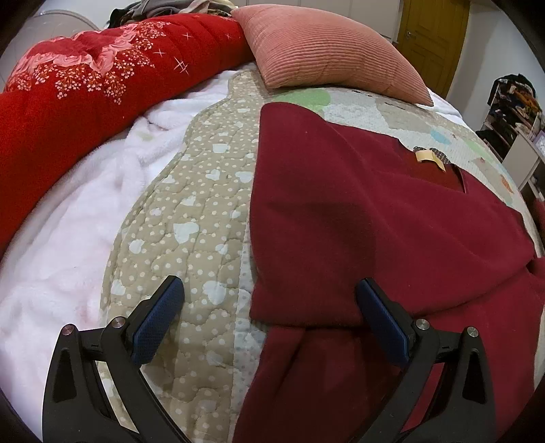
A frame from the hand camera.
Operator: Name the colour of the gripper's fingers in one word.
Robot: Black
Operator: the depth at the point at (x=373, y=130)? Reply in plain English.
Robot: Looking through the camera, the point at (x=373, y=130) is about 24.0 centimetres away.
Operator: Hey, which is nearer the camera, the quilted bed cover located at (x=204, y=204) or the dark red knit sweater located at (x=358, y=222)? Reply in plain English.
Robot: Comparing the quilted bed cover located at (x=204, y=204) with the dark red knit sweater located at (x=358, y=222), the nearer to the camera is the dark red knit sweater.
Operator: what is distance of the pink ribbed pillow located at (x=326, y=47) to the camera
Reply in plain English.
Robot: The range from the camera to the pink ribbed pillow located at (x=326, y=47) is 23.1 centimetres.
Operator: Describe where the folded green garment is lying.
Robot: The folded garment is dark red, not green, and it lies on the bed.
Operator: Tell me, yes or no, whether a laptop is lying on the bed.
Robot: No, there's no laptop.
